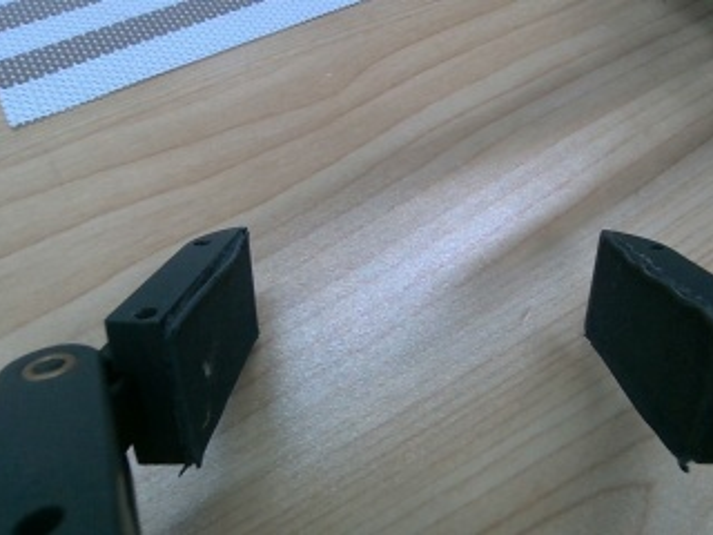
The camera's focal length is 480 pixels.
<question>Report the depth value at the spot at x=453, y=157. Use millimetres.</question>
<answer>Roughly 128 mm from the viewpoint.</answer>
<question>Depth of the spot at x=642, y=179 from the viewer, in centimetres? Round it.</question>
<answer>It's 12 cm away.</answer>
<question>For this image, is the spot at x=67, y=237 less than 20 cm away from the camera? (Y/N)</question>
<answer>Y.</answer>
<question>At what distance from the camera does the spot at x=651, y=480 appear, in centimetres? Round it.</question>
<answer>Somewhere near 9 cm.</answer>
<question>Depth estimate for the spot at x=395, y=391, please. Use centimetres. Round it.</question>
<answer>It's roughly 10 cm from the lens.</answer>
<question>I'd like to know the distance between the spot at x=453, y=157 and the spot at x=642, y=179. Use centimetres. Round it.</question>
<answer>Just about 5 cm.</answer>
